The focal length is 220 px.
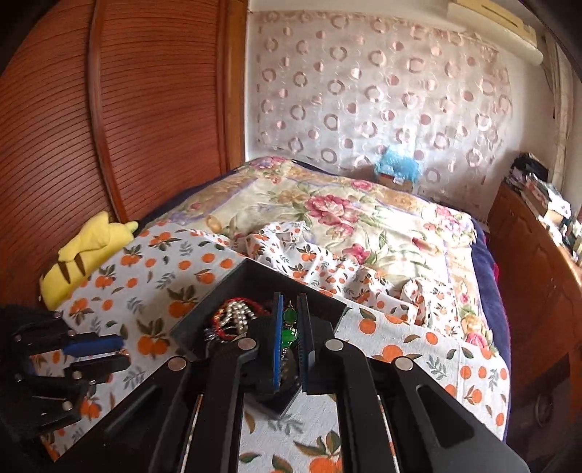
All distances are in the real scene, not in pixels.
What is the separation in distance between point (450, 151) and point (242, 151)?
199.6 centimetres

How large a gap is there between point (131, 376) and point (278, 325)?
233mm

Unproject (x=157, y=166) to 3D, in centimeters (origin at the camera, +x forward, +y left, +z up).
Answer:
(82.8, 58.9, 35.3)

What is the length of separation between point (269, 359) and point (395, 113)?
1.945 meters

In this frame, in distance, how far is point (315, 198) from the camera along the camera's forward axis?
1085 millimetres

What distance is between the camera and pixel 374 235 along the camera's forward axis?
87.4cm

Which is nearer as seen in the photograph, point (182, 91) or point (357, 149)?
point (182, 91)

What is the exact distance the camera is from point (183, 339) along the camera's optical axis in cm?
19.5

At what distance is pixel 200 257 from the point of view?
1.101ft

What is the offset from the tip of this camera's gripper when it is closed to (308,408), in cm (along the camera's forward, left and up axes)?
(5.0, -1.7, -12.5)

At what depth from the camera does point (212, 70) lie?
2.767 feet

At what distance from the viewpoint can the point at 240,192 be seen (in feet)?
3.358

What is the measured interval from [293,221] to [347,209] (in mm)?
317

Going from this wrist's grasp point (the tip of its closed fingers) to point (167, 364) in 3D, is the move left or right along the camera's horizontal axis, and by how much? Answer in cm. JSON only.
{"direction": "left", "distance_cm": 4.5}

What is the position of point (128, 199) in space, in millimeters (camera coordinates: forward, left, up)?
(744, 670, 191)

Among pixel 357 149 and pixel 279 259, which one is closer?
pixel 279 259

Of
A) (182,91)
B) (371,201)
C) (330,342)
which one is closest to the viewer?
(330,342)

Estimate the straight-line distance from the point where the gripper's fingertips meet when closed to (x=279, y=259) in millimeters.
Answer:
537

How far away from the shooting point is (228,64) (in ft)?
2.955

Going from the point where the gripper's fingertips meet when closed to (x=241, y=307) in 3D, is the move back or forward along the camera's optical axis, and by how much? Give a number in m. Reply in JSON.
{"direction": "forward", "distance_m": 0.114}

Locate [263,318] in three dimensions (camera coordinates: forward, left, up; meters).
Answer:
(0.097, 0.012, -0.033)

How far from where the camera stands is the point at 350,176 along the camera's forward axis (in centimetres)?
192.0

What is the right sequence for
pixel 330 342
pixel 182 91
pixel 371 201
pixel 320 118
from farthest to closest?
pixel 320 118 > pixel 371 201 > pixel 182 91 > pixel 330 342

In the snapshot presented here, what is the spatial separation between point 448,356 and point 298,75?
2.094m

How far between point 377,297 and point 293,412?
0.454 m

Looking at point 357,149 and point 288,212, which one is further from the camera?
point 357,149

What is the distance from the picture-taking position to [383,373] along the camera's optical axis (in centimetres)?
6.7
